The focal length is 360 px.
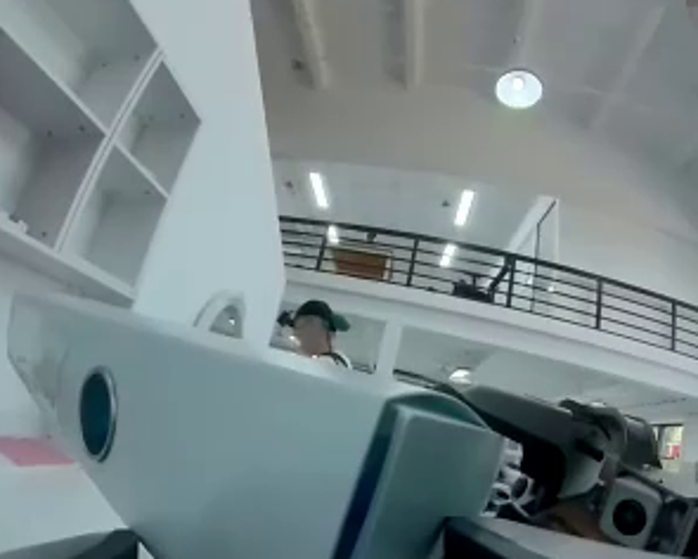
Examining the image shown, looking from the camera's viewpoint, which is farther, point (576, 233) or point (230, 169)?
point (576, 233)

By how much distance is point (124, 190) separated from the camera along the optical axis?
3.331 ft

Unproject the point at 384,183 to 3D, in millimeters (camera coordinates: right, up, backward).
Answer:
(620, 1654, -6317)

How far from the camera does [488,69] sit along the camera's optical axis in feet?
16.825

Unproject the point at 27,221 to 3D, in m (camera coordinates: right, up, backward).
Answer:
(-0.787, 0.189, -0.698)

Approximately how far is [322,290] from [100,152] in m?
4.232

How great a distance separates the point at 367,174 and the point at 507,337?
3.530 m

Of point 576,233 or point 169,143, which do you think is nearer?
point 169,143

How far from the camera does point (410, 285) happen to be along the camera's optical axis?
5149 millimetres

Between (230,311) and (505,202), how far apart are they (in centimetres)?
550.4

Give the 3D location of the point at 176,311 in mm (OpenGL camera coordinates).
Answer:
(-809, -129, -1561)

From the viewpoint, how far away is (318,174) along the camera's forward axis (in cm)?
635.7

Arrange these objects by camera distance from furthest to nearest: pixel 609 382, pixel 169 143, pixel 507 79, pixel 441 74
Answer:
pixel 441 74 > pixel 609 382 > pixel 507 79 > pixel 169 143

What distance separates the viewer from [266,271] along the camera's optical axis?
105.46 inches

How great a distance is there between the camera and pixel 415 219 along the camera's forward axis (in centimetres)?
636.7

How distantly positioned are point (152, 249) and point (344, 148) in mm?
5307

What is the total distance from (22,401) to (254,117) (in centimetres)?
194.2

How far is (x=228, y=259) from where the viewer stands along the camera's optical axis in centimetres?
203.4

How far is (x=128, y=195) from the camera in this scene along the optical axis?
103.8 centimetres

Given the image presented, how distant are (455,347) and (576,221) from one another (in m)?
2.884

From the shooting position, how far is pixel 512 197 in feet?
20.000

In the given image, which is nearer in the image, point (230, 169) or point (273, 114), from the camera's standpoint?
point (230, 169)

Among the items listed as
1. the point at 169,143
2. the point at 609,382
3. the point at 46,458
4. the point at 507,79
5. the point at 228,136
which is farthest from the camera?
the point at 609,382
